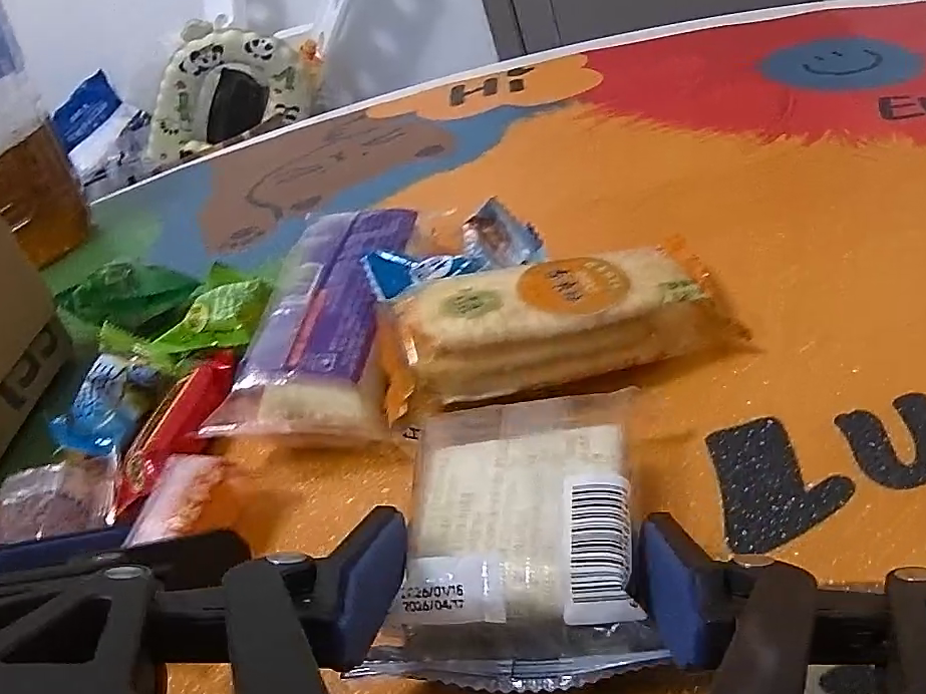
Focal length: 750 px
<question>Work out how far the barcode at (600, 507) is from the camera's viewpoint.
(A) 27.7 cm
(B) 6.4 cm
(C) 13.3 cm
(D) 57.5 cm</question>
<answer>C</answer>
<question>How wide do my fingers need to spread to hold the barcode at (600, 507)?</question>
<answer>1.1 cm.</answer>
